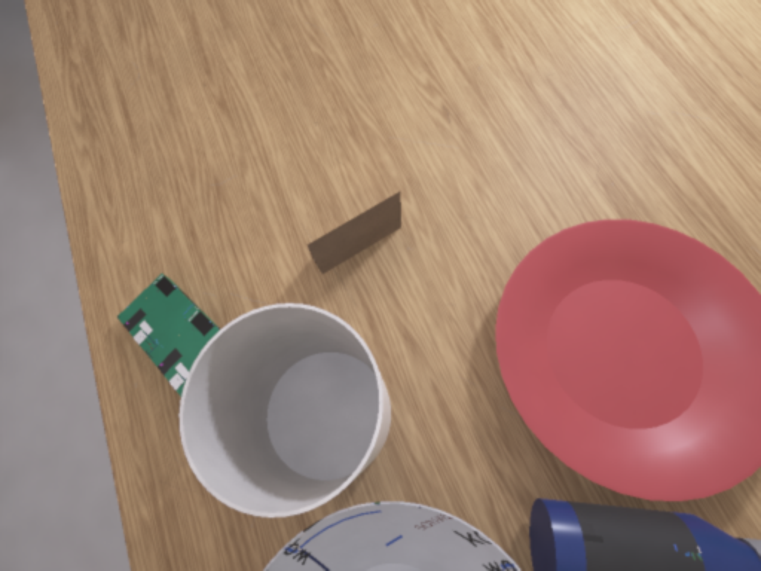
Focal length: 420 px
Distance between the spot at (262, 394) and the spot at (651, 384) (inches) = 10.3
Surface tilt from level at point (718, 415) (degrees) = 27
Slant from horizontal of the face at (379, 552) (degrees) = 48
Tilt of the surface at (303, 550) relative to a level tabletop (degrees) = 56
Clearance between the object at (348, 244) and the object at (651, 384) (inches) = 3.6
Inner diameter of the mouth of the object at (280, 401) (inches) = 3.3
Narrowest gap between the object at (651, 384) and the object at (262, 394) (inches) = 2.9
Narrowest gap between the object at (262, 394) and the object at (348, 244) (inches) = 2.4
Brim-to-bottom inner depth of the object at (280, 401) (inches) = 4.6
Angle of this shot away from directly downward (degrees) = 19
